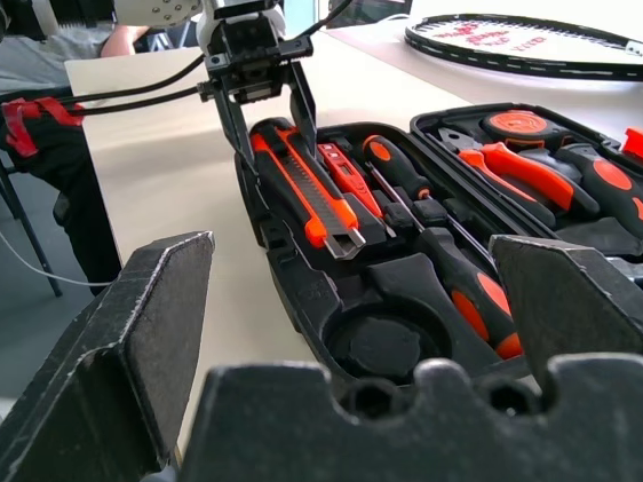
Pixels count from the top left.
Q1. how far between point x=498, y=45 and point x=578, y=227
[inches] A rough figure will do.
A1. About 17 inches

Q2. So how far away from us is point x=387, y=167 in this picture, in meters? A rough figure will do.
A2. About 0.33 meters

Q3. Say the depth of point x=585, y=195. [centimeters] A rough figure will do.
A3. About 29 centimeters

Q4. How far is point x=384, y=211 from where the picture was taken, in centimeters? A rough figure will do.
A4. About 29 centimeters

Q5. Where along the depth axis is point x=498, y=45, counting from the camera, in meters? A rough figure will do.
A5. About 0.60 meters

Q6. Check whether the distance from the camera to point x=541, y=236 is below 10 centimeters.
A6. No

